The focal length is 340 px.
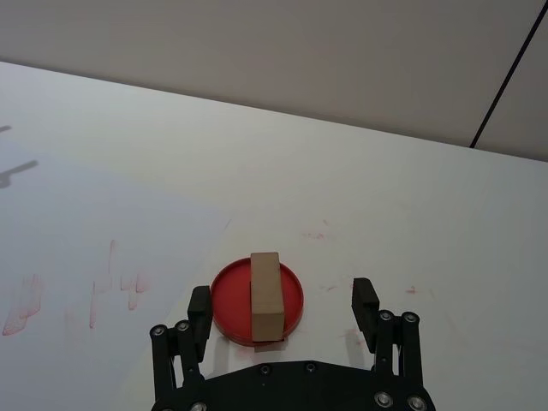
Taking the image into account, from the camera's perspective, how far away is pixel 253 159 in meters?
0.347

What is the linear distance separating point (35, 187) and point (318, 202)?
263 mm

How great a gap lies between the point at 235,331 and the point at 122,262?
4.20 inches

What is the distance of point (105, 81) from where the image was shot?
0.463 metres

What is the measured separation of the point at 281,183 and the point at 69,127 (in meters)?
0.255

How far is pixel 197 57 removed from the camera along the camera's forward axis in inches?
16.20

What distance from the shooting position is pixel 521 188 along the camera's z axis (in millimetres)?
344

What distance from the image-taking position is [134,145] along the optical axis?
0.357 metres

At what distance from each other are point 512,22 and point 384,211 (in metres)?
0.208

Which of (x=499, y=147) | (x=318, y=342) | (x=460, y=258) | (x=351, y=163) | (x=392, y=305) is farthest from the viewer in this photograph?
(x=499, y=147)

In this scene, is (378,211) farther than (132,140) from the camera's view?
No

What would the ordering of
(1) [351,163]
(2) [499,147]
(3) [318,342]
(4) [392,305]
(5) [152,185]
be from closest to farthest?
(3) [318,342] → (4) [392,305] → (5) [152,185] → (1) [351,163] → (2) [499,147]

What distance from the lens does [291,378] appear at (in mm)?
106

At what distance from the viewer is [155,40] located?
412 mm

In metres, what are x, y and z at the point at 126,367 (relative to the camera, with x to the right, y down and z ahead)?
(-0.091, 0.099, 0.204)

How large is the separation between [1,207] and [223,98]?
0.267m

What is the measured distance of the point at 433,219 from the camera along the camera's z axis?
0.306 meters

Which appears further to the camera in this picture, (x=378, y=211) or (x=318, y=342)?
(x=378, y=211)

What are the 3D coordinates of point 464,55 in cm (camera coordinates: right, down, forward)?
(18.8, -15.0, 33.3)

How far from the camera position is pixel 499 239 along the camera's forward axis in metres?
0.297

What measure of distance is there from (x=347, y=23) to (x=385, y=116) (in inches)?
4.44

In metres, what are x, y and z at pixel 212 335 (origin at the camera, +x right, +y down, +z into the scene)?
(-0.041, 0.085, 0.219)

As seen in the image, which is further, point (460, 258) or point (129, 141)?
point (129, 141)
